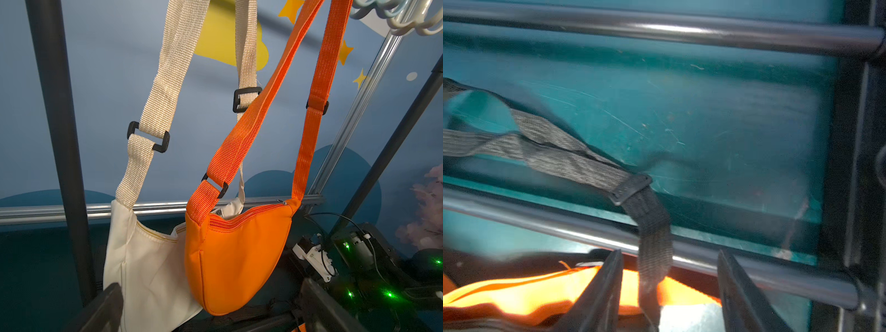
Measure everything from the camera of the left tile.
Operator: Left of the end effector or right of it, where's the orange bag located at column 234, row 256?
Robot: Right
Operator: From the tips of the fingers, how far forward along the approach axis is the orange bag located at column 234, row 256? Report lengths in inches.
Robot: Approx. 3.5 in
